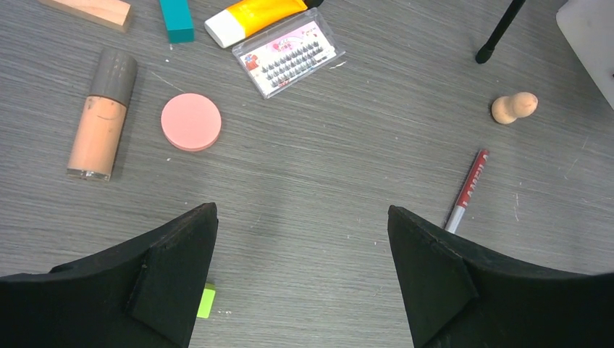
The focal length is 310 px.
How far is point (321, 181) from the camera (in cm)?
34.7
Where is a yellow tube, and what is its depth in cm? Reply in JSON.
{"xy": [253, 16], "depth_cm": 33.0}
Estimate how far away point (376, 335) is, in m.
0.342
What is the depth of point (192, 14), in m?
0.329
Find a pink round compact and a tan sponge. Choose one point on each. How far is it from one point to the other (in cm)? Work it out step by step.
Pink round compact: pixel (191, 122), depth ≈ 29.7 cm
Tan sponge: pixel (514, 107), depth ≈ 40.8 cm
Offset across the image ≈ 38.5 cm
Depth offset = 40.8 − 29.7 = 11.1 cm
Total distance = √(offset across the image² + depth offset²) = √(38.5² + 11.1²) = 40.1 cm
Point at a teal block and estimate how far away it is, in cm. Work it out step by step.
Position in the image: (177, 18)
Edge pixels: (165, 23), (191, 17)
Size in pixels = √((191 − 165)² + (23 − 17)²) = 27 px
Physical size ≈ 2.5 cm
Depth = focal length × physical size / size in pixels = 310 × 2.5 / 27 = 28.7 cm
